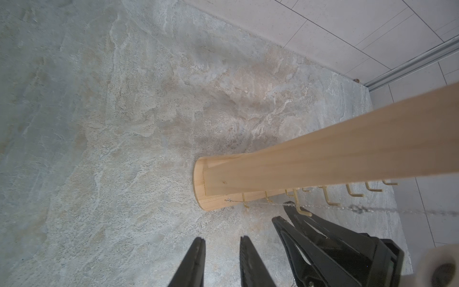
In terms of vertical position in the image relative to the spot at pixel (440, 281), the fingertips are further up.
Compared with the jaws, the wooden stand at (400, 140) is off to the right.
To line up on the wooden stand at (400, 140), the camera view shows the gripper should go up.
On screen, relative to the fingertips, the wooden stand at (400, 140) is higher.
